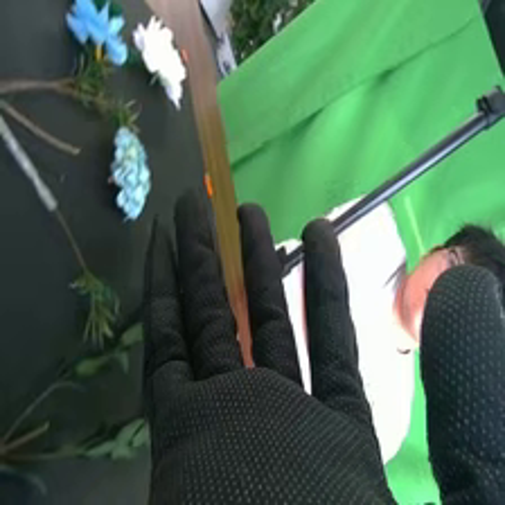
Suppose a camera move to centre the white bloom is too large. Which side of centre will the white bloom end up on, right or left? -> Right.
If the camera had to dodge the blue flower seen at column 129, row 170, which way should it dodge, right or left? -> Right.
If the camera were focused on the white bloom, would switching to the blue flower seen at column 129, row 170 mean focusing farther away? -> No.
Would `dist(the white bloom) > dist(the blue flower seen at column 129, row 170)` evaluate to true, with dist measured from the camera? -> Yes.
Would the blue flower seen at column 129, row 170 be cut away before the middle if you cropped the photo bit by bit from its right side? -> No.
